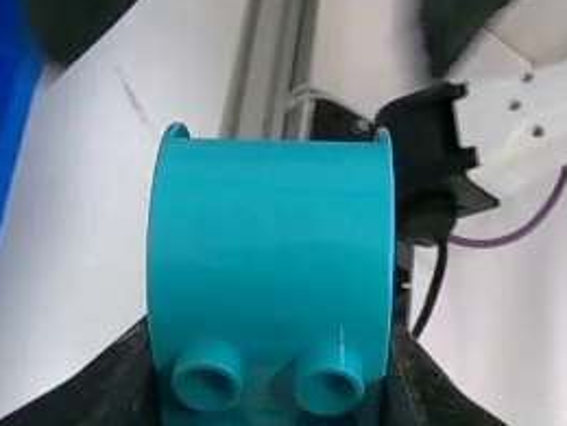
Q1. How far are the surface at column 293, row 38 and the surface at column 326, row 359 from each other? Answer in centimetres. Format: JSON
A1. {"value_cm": 63}

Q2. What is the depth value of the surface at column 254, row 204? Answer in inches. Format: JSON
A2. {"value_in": 4}

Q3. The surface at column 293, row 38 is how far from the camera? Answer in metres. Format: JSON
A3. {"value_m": 0.72}

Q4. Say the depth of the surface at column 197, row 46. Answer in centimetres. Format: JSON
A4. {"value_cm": 63}

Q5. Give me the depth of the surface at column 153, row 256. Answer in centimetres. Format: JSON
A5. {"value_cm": 11}

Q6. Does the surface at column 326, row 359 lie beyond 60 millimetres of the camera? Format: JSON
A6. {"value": true}

